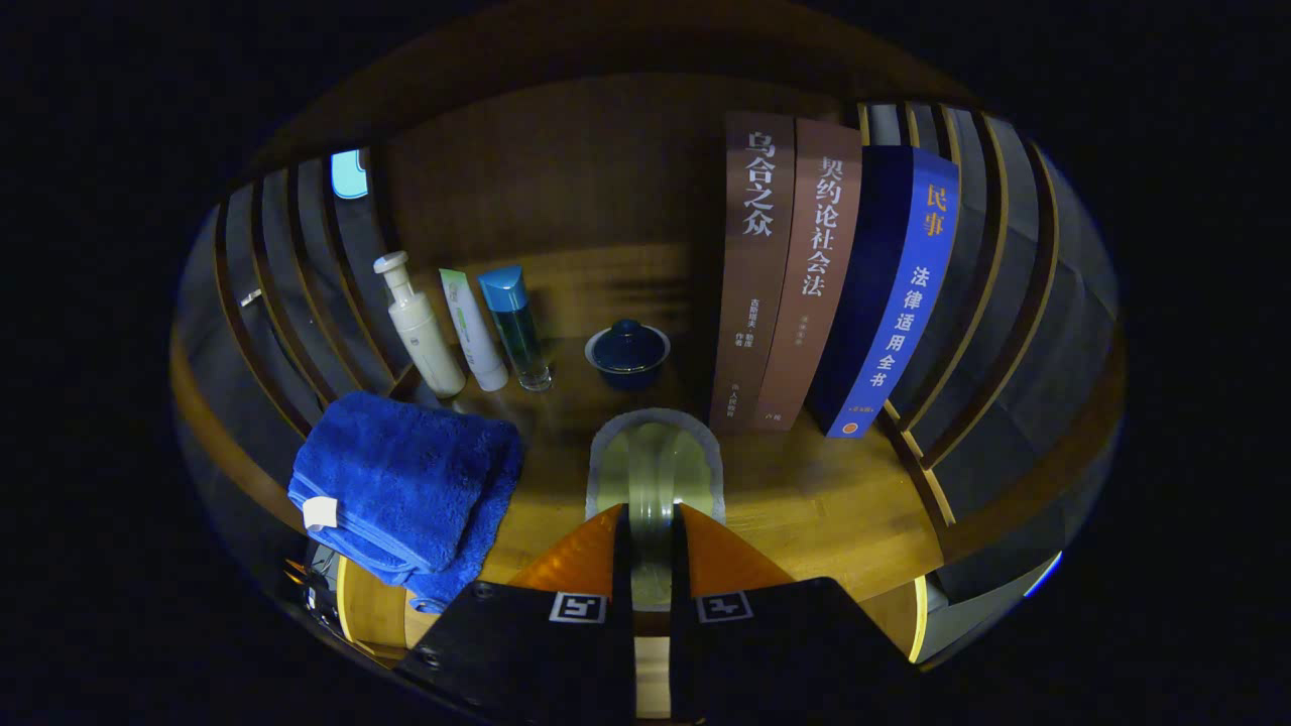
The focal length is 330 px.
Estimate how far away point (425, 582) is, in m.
0.129
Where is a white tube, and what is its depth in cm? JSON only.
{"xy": [472, 332], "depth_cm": 27.2}
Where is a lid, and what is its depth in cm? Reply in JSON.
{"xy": [627, 353], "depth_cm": 28.6}
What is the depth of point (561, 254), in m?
0.324
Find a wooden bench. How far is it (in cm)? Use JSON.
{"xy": [807, 504], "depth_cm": 21.0}
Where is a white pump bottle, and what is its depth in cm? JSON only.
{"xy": [419, 325], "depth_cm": 25.4}
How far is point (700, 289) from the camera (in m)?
0.358
